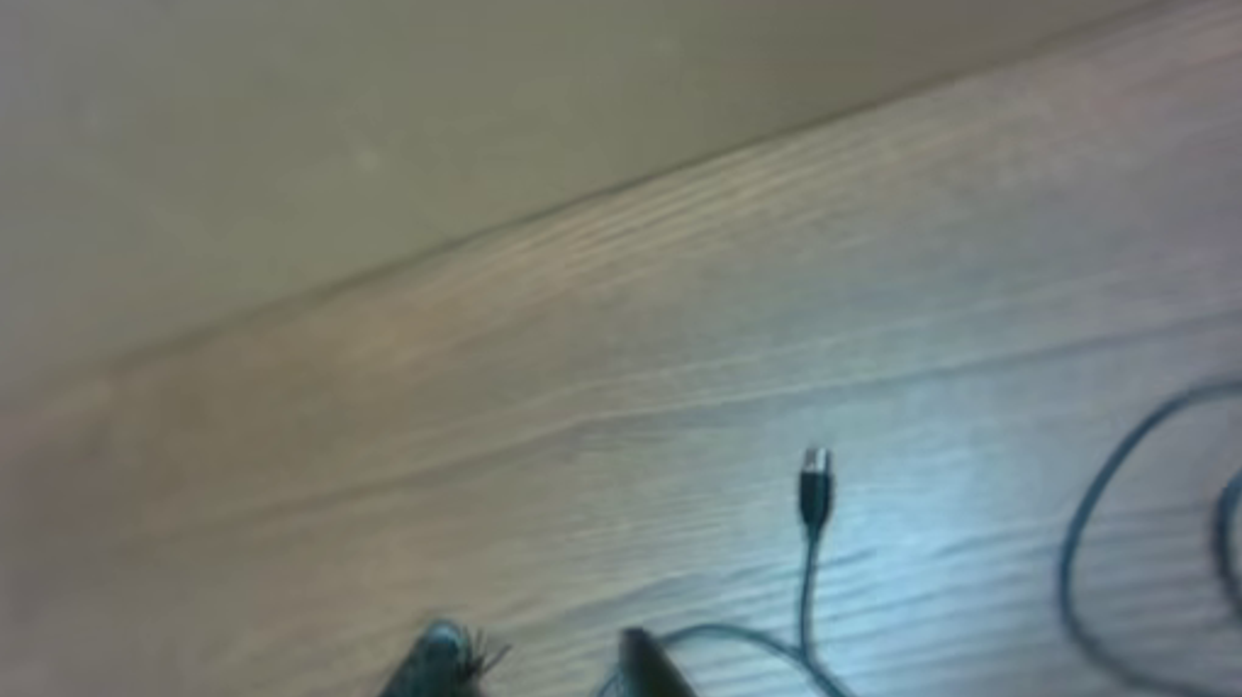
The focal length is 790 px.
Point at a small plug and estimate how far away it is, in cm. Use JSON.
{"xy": [817, 478], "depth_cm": 42.8}
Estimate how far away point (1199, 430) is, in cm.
36.2
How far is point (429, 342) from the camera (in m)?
0.567
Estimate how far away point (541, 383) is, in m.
0.518
